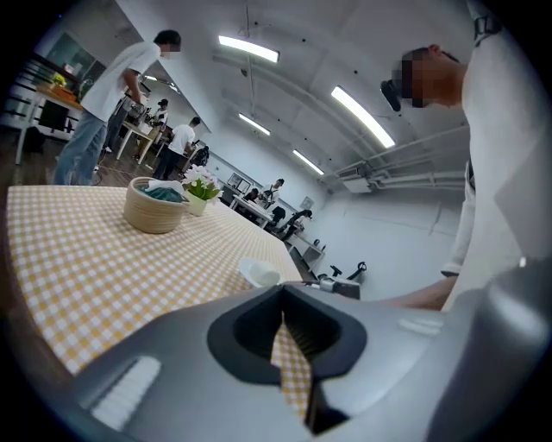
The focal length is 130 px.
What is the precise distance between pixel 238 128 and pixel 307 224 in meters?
4.894

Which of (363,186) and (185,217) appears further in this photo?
(363,186)

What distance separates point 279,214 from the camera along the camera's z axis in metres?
4.830

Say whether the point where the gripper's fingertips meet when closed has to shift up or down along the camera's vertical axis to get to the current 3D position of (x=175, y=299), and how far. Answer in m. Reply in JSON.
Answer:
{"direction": "down", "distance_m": 0.079}

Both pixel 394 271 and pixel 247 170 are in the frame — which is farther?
pixel 247 170

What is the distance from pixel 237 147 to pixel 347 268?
17.704 ft

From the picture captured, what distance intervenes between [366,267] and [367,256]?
0.401 m

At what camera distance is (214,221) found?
2.012 ft

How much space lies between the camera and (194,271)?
0.254 meters

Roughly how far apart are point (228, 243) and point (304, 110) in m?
3.709

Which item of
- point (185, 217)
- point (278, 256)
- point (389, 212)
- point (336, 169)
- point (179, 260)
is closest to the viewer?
point (179, 260)

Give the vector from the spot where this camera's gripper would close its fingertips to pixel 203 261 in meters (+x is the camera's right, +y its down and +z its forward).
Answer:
(-0.206, 0.053, 0.199)

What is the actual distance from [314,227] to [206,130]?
5836 millimetres

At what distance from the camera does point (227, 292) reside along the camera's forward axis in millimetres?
264

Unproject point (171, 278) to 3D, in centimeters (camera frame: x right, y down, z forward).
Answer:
(-20.5, 11.0, 19.4)

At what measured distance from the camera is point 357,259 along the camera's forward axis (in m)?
2.506

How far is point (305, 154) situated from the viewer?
4415 mm

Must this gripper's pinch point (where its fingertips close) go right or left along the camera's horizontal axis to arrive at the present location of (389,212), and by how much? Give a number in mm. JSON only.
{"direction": "right", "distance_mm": 2439}

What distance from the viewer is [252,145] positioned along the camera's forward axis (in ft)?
15.236

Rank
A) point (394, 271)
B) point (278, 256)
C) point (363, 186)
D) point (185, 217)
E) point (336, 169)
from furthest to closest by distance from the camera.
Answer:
1. point (336, 169)
2. point (363, 186)
3. point (394, 271)
4. point (278, 256)
5. point (185, 217)

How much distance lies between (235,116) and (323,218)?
17.612 feet

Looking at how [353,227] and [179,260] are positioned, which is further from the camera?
[353,227]

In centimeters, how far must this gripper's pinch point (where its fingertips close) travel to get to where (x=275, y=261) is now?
56.3

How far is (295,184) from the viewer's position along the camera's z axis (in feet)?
16.870

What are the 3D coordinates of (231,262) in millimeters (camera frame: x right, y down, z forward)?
(-151, 132, 392)

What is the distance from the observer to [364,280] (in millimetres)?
2075

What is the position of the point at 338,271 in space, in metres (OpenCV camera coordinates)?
(1.106, 0.943, 2.206)
